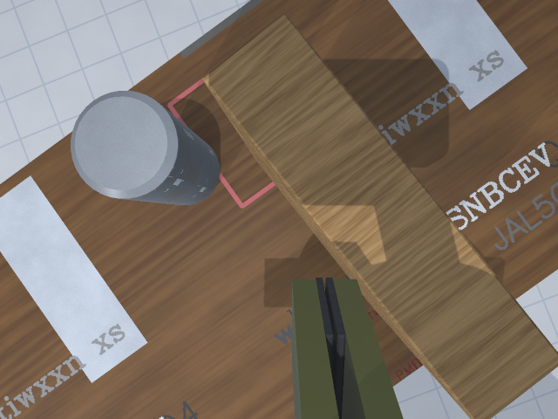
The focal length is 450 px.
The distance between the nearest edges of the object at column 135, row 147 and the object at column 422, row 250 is 3cm.
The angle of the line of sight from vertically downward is 2 degrees.
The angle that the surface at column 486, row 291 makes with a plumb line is 90 degrees.
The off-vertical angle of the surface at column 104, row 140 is 90 degrees.
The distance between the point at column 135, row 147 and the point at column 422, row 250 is 14cm.
